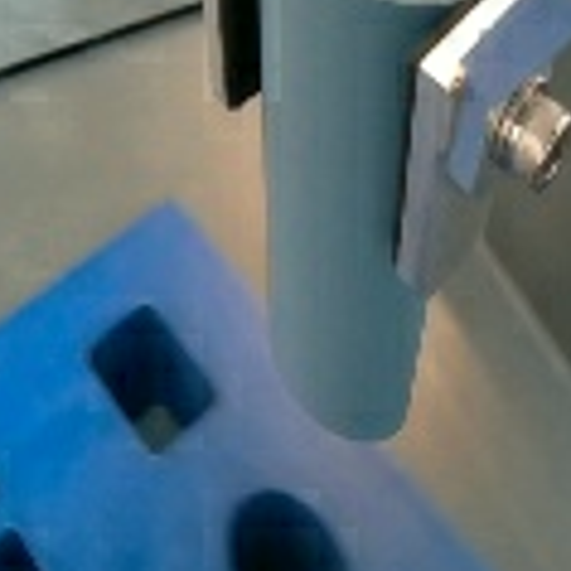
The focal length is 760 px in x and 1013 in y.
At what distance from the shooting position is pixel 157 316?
276 millimetres

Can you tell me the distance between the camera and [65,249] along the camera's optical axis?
0.35 m

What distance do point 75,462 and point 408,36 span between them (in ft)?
0.56

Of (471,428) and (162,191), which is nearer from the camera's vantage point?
(471,428)

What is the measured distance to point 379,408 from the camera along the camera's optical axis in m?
0.17

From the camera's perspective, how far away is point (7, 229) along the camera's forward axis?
1.165 ft

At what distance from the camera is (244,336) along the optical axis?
269 millimetres

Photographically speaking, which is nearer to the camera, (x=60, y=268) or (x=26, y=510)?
(x=26, y=510)

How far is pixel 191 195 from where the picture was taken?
1.212ft

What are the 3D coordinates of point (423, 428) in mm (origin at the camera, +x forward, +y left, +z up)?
(311, -57, -44)

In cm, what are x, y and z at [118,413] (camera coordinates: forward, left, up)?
(25.1, 5.5, -3.2)

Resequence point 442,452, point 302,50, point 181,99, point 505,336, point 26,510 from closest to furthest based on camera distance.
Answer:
1. point 302,50
2. point 26,510
3. point 442,452
4. point 505,336
5. point 181,99

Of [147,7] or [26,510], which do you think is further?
[147,7]

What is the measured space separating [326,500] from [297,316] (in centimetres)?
9.0

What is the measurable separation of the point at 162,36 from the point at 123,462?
0.24m

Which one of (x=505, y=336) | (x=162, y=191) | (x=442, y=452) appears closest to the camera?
(x=442, y=452)

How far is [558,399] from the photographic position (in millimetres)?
320

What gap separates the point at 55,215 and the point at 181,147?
2.65 inches

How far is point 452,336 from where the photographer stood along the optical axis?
0.33m

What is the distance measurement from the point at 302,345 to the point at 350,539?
84mm

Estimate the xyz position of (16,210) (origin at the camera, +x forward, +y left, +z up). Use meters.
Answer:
(0.361, 0.127, 0.027)

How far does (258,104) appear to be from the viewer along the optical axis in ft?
1.31
